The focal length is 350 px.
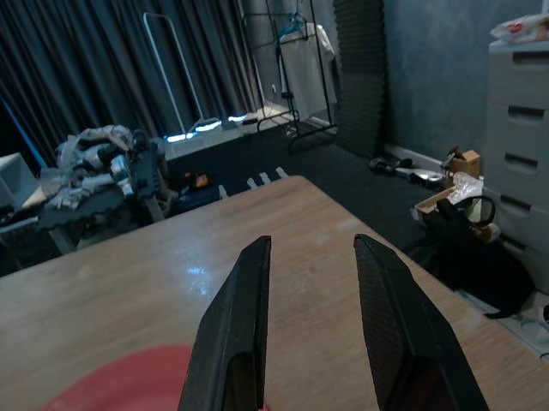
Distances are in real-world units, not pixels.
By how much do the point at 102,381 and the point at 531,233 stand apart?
1.214m

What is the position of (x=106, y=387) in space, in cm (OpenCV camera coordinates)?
(-13.2, 15.0, 28.0)

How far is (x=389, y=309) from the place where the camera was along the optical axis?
2.94 inches

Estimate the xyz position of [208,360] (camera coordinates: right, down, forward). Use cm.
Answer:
(-1.2, 3.0, 6.6)

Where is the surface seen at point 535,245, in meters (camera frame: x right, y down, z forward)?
(0.799, 0.141, 1.073)

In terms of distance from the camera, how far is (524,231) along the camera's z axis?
109.6cm

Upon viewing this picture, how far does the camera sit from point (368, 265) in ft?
0.302

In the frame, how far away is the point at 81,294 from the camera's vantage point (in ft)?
1.442

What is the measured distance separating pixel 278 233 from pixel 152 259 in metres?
0.175

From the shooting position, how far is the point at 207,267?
1.387 ft

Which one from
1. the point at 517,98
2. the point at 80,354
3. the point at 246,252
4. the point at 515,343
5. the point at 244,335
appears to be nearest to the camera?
the point at 244,335

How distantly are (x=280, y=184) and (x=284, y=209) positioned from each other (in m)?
0.086

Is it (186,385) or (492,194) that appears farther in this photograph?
(492,194)

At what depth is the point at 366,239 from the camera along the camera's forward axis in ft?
0.319

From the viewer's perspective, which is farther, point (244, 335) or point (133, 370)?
point (133, 370)

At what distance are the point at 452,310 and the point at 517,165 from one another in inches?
38.57

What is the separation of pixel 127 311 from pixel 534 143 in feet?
3.564

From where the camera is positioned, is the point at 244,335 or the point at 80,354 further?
the point at 80,354

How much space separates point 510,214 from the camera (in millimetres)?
1127

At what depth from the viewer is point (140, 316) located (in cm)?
37.1

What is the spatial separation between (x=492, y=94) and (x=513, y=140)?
0.493 ft

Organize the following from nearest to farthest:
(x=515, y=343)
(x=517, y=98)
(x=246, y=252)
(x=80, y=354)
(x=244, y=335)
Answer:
(x=244, y=335) → (x=246, y=252) → (x=515, y=343) → (x=80, y=354) → (x=517, y=98)

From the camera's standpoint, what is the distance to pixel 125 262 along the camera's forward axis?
483 mm
